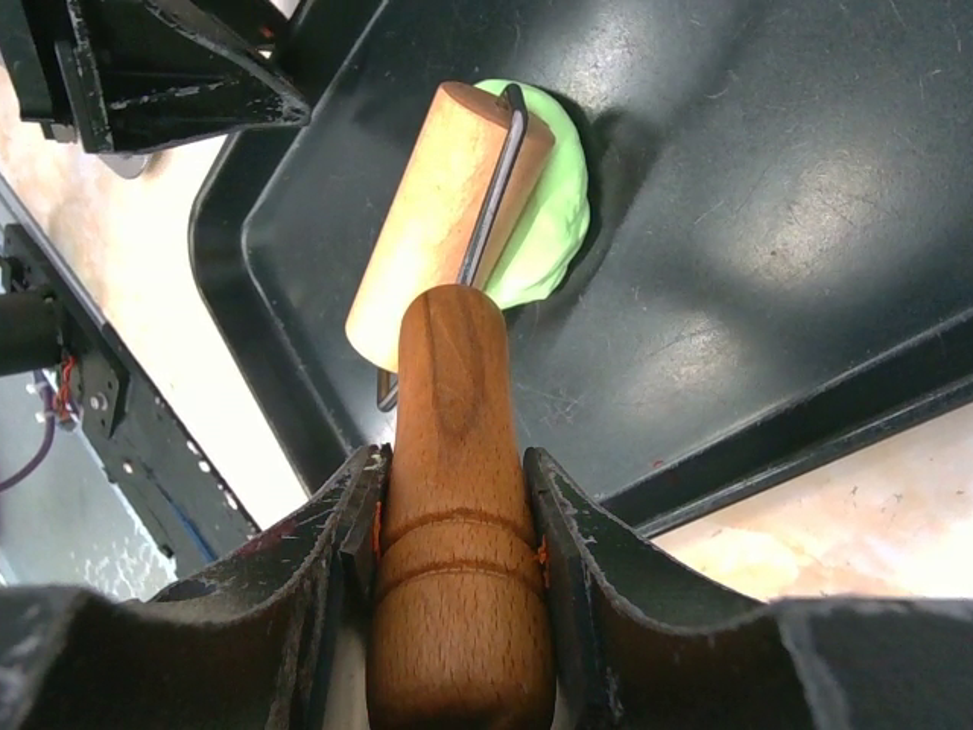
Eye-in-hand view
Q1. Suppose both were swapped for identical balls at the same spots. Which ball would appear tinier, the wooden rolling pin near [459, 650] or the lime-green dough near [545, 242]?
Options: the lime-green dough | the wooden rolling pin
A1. the lime-green dough

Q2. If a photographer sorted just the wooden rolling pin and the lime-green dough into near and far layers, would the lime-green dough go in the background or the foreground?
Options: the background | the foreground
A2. the background

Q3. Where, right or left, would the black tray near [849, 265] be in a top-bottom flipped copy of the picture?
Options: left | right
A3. right

